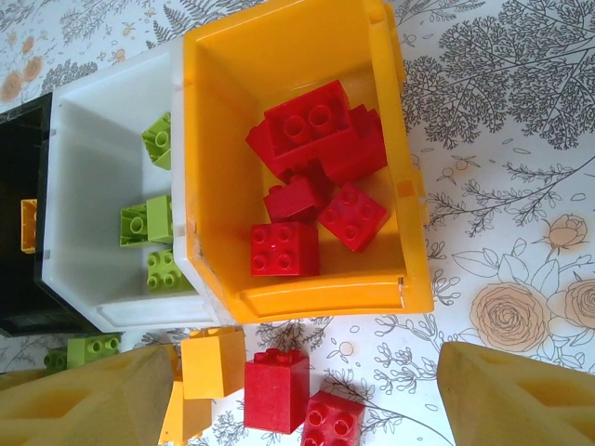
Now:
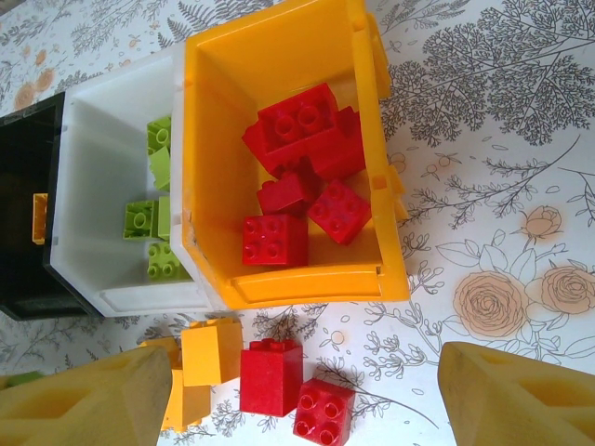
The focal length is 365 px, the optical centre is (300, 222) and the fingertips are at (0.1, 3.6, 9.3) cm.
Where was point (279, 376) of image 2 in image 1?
[286, 392]
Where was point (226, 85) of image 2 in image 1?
[229, 83]
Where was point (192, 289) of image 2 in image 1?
[198, 303]
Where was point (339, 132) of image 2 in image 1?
[354, 133]
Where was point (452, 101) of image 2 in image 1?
[470, 100]
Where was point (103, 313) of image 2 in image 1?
[101, 329]
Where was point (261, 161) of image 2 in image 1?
[268, 164]
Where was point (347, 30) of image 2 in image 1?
[363, 22]
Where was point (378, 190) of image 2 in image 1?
[405, 197]
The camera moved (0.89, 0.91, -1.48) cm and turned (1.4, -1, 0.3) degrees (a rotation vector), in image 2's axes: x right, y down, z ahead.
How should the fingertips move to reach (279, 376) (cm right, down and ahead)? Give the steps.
Match in image 1: (286, 392)
Lens distortion: small
Corrected for the turn = (286, 392) rotated by (-1.4, 1, -0.3) degrees = (293, 403)
Disparity in y = 403 - 376 = 27 px
Pixels from centre = 403 - 222 = 181 px
Depth = (focal length * move down - pixels from centre * move ahead) / disparity = (365 * 0.91 - 181 * (-1.48)) / 27 = (332.15 - (-267.88)) / 27 = 600.03 / 27 = 22.2 cm
Right of the camera = (x - centre x) * depth / focal length = (279 - 300) * 22.2 / 365 = -1.3 cm
Down from the camera = (y - centre y) * depth / focal length = (376 - 222) * 22.2 / 365 = 9.4 cm
Offset = (right, down, depth) - fingertips = (-1.3, 9.4, 22.2) - (0.1, 3.6, 9.3) = (-1.4, 5.8, 12.9) cm
Between the fingers? no
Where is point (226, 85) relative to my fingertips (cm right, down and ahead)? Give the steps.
Match in image 1: (229, 83)
Lens distortion: small
Corrected for the turn = (229, 83) rotated by (-1.4, 1, -0.3) degrees = (235, 94)
Disparity in x = 235 - 226 = 9 px, too small to triangulate
Depth by eye: about 25.6 cm
Right of the camera = (x - centre x) * depth / focal length = (226 - 300) * 25.6 / 365 = -5.2 cm
Down from the camera = (y - centre y) * depth / focal length = (85 - 222) * 25.6 / 365 = -9.6 cm
Offset = (right, down, depth) - fingertips = (-5.2, -9.6, 25.6) - (0.1, 3.6, 9.3) = (-5.3, -13.2, 16.3) cm
Between the fingers? no
